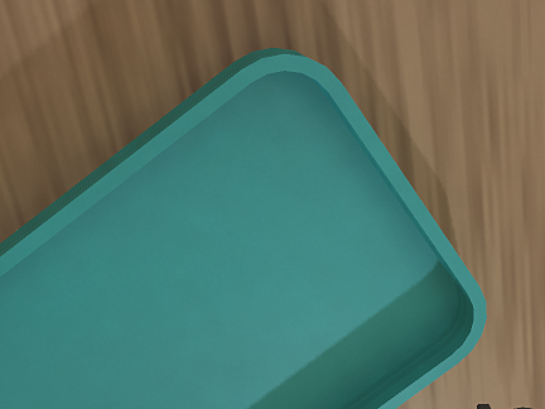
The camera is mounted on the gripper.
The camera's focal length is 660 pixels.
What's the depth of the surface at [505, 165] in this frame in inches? about 7.2in
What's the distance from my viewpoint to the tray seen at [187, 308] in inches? about 6.9in
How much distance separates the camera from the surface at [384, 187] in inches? about 6.9in
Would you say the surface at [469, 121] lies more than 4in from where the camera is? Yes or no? yes
